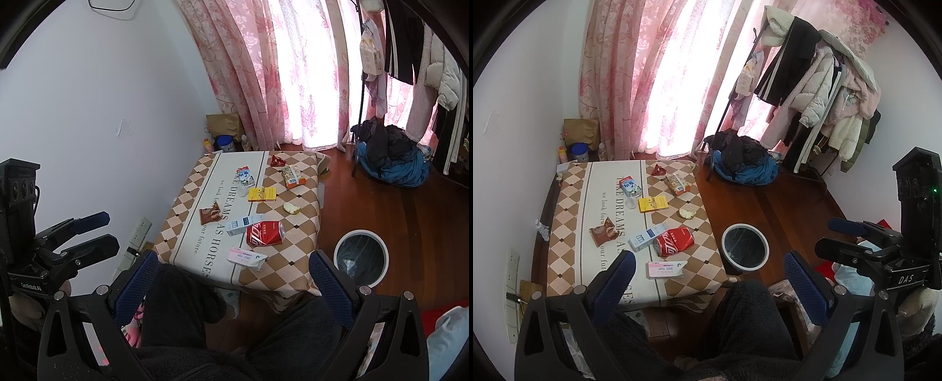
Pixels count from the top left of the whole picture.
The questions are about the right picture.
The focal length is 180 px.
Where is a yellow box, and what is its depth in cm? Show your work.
Pixel: (652, 204)
Edge pixels: (638, 206), (667, 201)
Span in the image = sqrt((667 - 638)^2 + (206 - 201)^2) = 29 px
Physical span ≈ 10.6 cm
Distance from the camera = focal length * physical span / span in the image = 180 * 10.6 / 29 = 65.8 cm
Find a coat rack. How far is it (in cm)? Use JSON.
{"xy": [819, 88], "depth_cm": 83.4}
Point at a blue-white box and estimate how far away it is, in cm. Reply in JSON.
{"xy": [648, 237], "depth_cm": 50.4}
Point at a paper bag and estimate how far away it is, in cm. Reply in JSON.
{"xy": [580, 132], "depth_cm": 102.1}
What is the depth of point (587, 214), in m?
0.51
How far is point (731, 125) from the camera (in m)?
1.45
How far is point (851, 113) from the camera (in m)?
0.97
